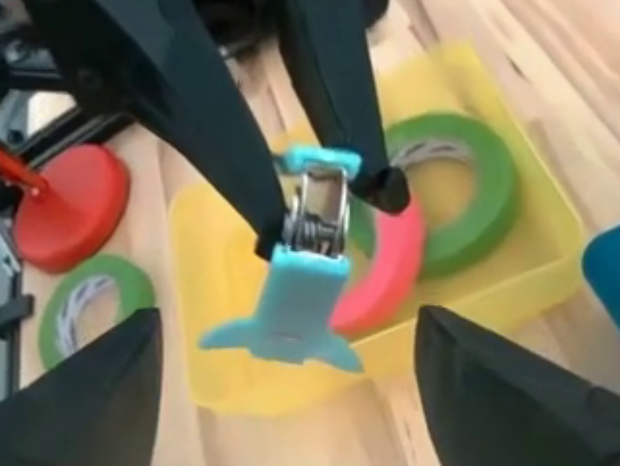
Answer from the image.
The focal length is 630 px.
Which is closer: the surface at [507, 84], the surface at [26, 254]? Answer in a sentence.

The surface at [507, 84] is in front.

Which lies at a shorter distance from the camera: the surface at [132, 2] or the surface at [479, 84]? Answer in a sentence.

The nearer one is the surface at [132, 2].

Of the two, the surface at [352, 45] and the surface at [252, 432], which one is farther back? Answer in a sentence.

That would be the surface at [252, 432].

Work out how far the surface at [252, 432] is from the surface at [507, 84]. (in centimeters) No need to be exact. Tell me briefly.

Close to 32 centimetres.

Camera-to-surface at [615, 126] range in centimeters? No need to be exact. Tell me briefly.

About 43 centimetres from the camera.

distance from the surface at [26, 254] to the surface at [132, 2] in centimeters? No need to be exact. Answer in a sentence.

It comes to 59 centimetres.

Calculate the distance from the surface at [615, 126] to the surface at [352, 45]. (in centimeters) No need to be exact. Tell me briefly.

~37 centimetres

